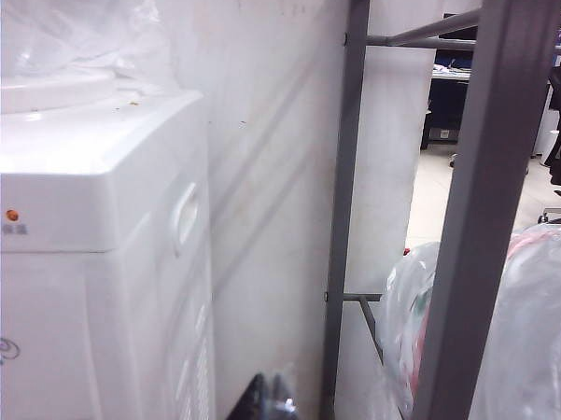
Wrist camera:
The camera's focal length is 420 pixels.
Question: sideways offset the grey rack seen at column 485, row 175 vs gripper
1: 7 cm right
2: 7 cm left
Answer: 1

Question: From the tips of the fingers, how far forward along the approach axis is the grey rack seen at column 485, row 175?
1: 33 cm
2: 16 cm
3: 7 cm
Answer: 3

